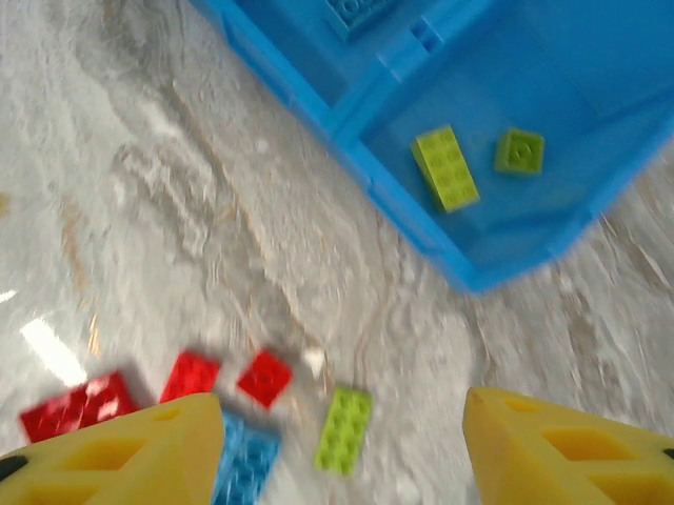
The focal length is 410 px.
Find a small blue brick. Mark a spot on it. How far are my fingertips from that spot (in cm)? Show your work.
Where the fingertips would meet: pixel (343, 408), depth ≈ 9.3 cm
Small blue brick: pixel (242, 486), depth ≈ 29.9 cm
Forward = object depth - fingertip depth = 29.9 - 9.3 = 20.6 cm
Right of the fingertips ≈ -7.1 cm
Down from the fingertips ≈ 13.6 cm
Total distance = sqrt(forward^2 + right^2 + down^2) = sqrt(20.6^2 + (-7.1)^2 + 13.6^2) = 25.7 cm
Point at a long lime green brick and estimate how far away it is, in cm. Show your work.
Pixel: (350, 410)
Edges: (332, 471), (356, 390)
Span in pixels = sqrt((356 - 332)^2 + (471 - 390)^2) = 84 px
Physical span ≈ 6.5 cm
Depth = focal length * physical span / span in pixels = 410 * 6.5 / 84 = 31.7 cm
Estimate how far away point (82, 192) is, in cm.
31.3
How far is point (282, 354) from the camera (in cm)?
32.9
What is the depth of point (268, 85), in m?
0.312
